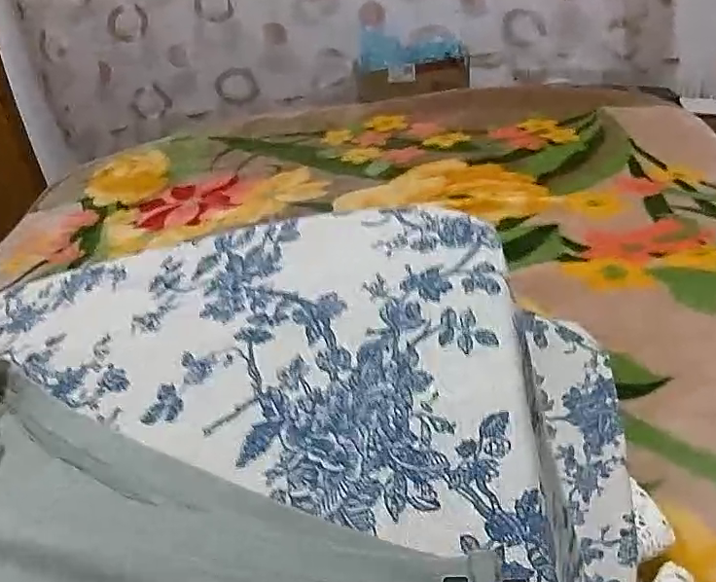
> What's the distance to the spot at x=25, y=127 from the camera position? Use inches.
79.6 in
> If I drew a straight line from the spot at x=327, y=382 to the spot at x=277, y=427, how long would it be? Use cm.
2.0 cm
